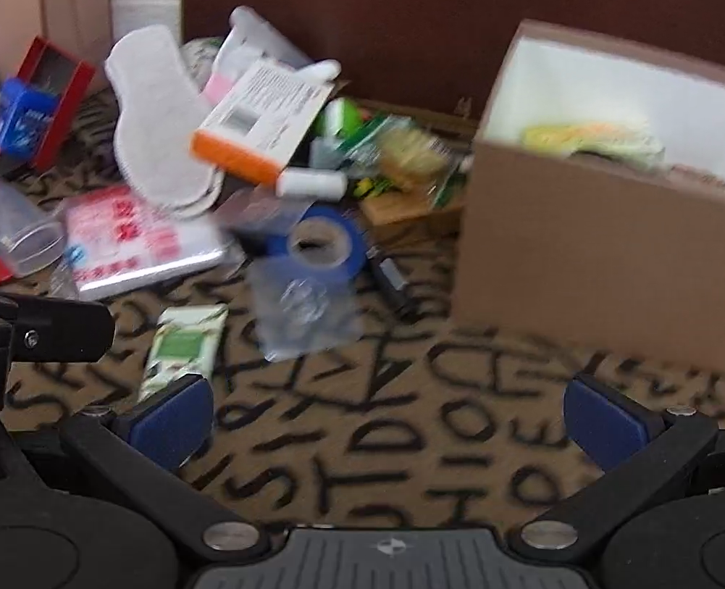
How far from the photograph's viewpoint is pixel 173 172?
0.343 metres

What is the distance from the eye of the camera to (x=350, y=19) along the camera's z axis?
1.565 feet

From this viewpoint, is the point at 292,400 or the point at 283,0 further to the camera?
the point at 283,0

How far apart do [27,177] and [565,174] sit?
17.35 inches

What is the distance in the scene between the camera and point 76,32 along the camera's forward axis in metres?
0.500

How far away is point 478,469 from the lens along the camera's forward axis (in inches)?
9.18

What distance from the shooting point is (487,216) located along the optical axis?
26.2 cm

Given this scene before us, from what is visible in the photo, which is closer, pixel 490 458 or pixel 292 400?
pixel 490 458

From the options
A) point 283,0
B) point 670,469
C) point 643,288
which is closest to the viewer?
point 670,469

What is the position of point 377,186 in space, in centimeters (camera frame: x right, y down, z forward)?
(1.0, -7.4, 36.8)

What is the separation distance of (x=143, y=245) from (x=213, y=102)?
13.7 centimetres

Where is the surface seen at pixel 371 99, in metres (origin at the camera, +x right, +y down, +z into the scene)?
(0.008, -0.196, 0.522)

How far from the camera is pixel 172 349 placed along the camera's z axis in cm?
26.5

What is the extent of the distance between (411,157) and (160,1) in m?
0.398

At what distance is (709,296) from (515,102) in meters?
0.289

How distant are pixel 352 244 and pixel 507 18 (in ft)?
0.915

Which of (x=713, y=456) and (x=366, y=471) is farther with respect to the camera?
(x=366, y=471)

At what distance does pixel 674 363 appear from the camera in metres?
0.283

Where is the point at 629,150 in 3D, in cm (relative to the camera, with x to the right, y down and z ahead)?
(22.2, -11.7, 39.9)

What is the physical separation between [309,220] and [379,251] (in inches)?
1.87

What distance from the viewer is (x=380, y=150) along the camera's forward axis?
369 mm

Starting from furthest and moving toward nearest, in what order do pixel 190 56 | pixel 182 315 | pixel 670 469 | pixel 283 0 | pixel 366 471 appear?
pixel 283 0, pixel 190 56, pixel 182 315, pixel 366 471, pixel 670 469

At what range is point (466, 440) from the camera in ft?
0.807
